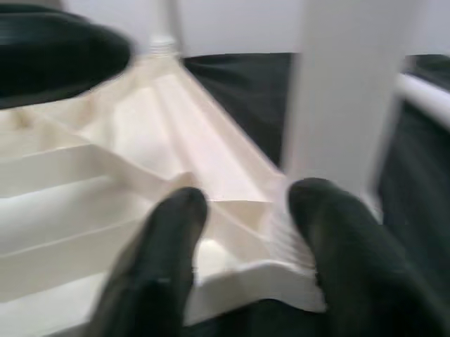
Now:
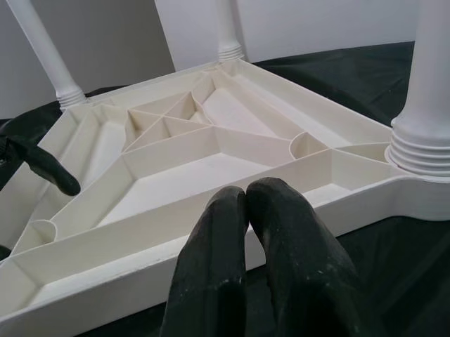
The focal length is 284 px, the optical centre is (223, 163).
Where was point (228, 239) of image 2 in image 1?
on the gripper
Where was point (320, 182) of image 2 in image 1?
hidden
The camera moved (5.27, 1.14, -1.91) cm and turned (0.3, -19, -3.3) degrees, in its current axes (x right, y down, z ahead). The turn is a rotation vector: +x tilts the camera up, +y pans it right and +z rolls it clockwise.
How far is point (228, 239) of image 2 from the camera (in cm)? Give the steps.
Same point in image 1: it moves with the camera, so can't triangulate
Depth by eye ≈ 6.5 cm
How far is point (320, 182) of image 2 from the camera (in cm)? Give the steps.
Same point in image 1: hidden, so can't triangulate
Depth by eye ≈ 21.2 cm
